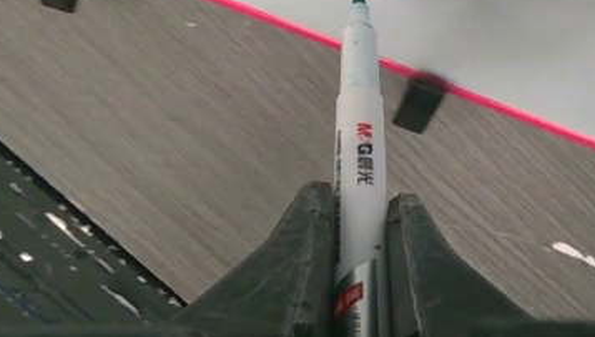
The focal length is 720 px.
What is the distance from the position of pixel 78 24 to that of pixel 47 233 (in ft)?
0.348

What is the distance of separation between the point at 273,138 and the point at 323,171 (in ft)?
0.083

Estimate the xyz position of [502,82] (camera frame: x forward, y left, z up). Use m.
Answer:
(0.232, -0.068, 0.029)

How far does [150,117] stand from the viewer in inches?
12.47

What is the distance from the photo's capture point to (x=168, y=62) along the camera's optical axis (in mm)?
304

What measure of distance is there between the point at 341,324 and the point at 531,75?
138mm

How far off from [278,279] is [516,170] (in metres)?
0.210

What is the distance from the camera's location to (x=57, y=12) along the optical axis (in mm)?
308

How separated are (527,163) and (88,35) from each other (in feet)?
0.619

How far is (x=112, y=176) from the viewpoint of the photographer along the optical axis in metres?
0.334

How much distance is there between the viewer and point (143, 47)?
11.96 inches

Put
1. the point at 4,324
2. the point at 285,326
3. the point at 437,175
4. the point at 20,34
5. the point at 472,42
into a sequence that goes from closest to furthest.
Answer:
the point at 285,326 → the point at 472,42 → the point at 437,175 → the point at 20,34 → the point at 4,324

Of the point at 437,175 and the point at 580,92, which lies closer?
the point at 580,92

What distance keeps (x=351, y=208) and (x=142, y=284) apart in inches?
9.64

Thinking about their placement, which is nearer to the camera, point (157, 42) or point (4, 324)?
point (157, 42)

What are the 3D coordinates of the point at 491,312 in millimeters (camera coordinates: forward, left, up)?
(83, -23, -17)

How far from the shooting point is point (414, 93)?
25.3 centimetres

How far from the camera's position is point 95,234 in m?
0.351

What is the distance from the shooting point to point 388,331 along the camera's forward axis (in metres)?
0.110

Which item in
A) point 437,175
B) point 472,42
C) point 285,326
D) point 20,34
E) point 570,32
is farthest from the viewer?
point 20,34

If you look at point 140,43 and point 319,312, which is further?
point 140,43

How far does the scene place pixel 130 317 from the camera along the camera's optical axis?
1.197ft

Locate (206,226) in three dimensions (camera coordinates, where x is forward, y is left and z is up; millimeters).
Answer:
(333, 40, -26)
